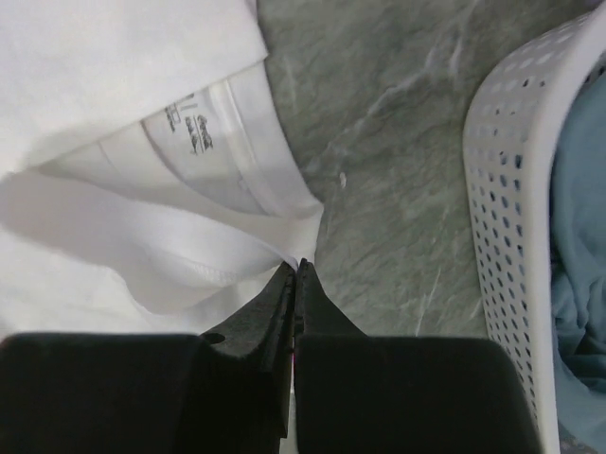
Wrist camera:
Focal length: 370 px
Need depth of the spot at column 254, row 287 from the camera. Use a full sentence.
Judging by eye, the spot at column 254, row 287 is 239 mm from the camera.
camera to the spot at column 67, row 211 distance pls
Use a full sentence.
The z-distance from the camera to the spot at column 67, row 211 is 210 mm.
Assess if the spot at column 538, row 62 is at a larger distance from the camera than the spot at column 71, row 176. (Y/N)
N
